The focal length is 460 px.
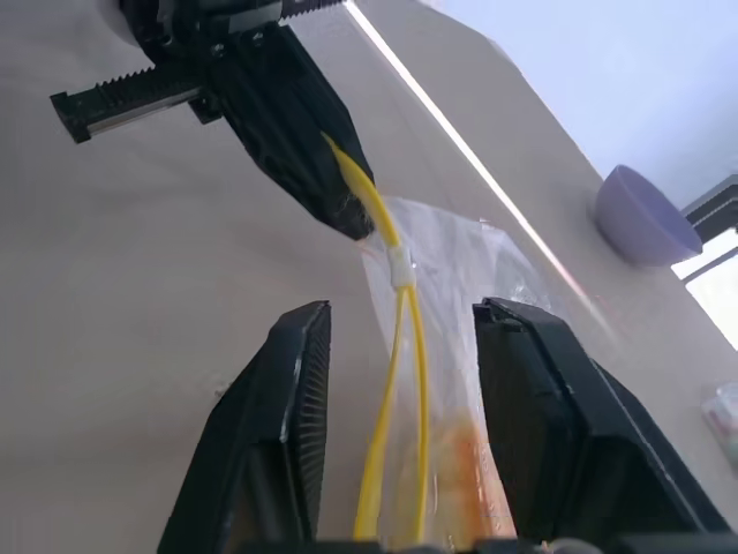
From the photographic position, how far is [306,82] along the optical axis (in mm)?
145

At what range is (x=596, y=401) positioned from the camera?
0.062 m

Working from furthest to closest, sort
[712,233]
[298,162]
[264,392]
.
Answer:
[712,233] > [298,162] > [264,392]

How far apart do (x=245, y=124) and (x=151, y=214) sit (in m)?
0.087

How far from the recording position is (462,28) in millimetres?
741

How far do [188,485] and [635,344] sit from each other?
43.7cm

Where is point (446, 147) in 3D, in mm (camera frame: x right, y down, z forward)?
(78, -123, 431)

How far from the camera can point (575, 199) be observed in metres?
0.540

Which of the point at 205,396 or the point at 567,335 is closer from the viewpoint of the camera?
the point at 567,335

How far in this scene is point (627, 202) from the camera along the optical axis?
47.2cm

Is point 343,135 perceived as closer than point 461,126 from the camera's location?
Yes

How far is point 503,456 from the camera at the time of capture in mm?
79

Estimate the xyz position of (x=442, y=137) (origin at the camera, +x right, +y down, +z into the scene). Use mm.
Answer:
(74, -134, 437)

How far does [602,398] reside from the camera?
0.206ft

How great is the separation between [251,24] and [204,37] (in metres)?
0.016

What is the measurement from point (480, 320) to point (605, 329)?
1.142 ft

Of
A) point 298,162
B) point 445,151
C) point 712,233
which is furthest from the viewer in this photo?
point 712,233

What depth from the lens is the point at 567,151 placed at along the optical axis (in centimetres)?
65.9

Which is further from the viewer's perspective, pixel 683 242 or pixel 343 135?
pixel 683 242

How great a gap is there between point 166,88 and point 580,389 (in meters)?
0.150

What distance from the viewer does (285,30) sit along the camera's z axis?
0.150 meters

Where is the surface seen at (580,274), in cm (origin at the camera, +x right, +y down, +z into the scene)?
(20.3, -0.2, 42.5)

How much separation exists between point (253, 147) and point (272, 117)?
0.51 inches
